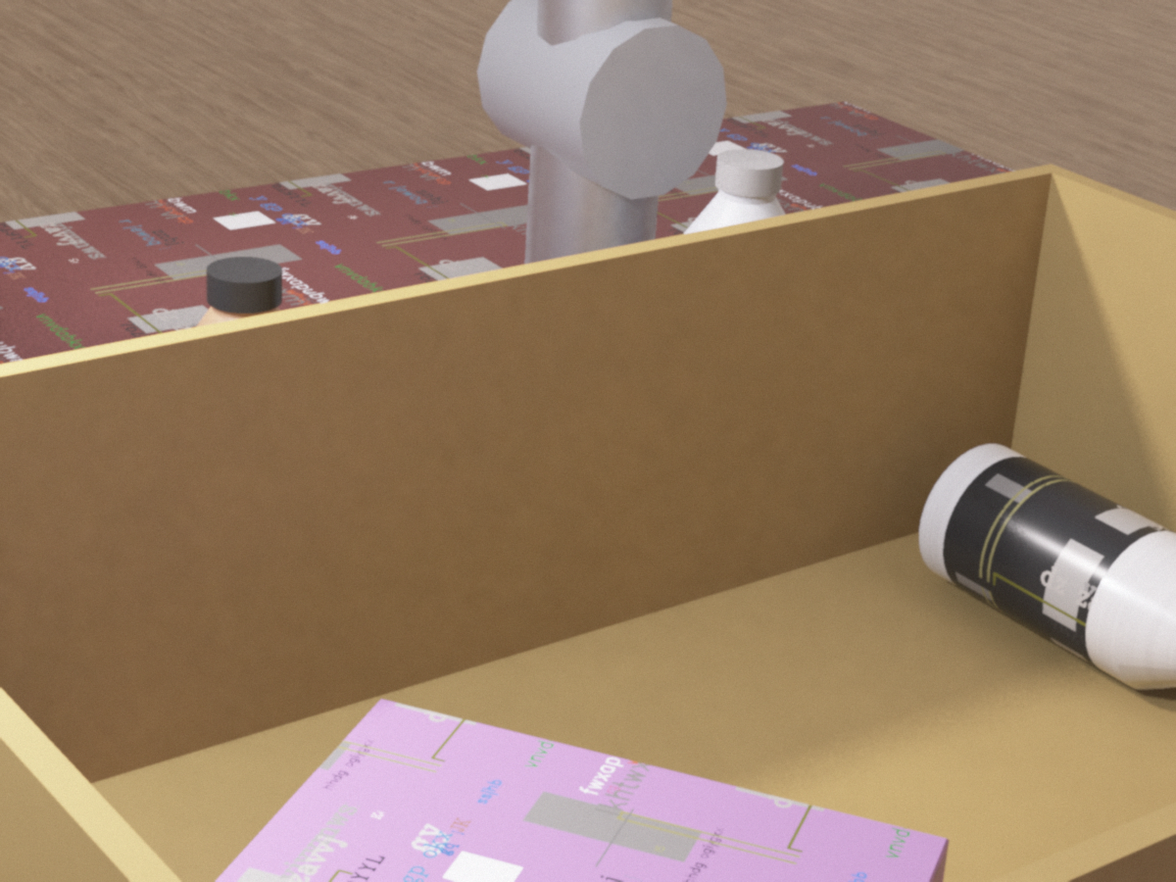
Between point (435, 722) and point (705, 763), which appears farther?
point (705, 763)

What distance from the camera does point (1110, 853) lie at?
556 mm

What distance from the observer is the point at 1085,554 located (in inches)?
37.69

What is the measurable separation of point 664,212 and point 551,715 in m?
0.64

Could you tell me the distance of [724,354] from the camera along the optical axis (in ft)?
3.19

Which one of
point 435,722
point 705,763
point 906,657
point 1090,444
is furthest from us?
point 1090,444

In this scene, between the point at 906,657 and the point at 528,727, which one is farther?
the point at 906,657

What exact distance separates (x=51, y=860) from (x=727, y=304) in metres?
0.47

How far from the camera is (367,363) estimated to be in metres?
0.86

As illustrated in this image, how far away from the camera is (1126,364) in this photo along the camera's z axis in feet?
3.41

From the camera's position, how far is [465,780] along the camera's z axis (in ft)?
2.52

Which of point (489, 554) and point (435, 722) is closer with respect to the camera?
point (435, 722)

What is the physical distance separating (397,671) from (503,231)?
1.861ft

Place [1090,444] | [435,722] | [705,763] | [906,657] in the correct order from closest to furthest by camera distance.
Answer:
[435,722] < [705,763] < [906,657] < [1090,444]

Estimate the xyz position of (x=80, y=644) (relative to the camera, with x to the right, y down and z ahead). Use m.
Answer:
(-0.180, 0.072, 0.832)

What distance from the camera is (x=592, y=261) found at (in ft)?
2.99

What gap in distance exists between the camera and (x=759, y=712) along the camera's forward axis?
0.93m

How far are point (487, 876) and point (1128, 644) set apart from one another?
335 mm

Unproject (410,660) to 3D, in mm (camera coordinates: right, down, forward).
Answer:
(-71, 87, 930)

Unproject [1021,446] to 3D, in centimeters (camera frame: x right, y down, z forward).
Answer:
(20.4, 0.3, 110.4)

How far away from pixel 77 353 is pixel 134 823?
171 mm

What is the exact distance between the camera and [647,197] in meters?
1.15

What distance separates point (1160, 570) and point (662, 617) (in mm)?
208
